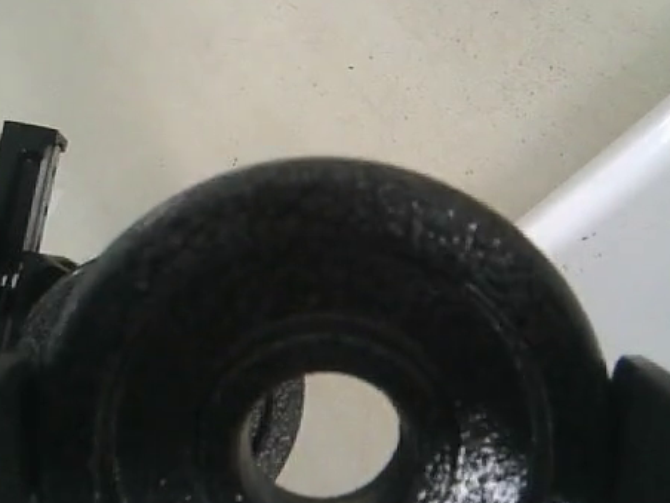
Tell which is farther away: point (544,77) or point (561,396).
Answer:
Point (544,77).
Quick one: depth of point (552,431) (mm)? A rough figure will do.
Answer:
92 mm.
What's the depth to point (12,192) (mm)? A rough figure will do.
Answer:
274 mm.
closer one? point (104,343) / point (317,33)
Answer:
Point (104,343).
